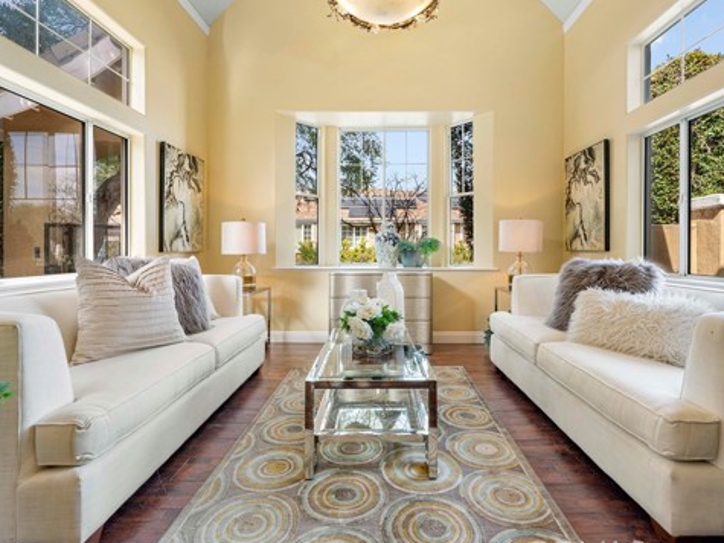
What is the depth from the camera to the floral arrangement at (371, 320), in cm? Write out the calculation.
Edge pixels: (338, 321), (404, 321)
Actual size across the line of sight ≈ 34.1 cm
Size in pixels = 404 - 338 = 66 px
Focal length ≈ 430 px
Distance from the camera = focal length × actual size / size in pixels = 430 × 34.1 / 66 = 222.2 cm
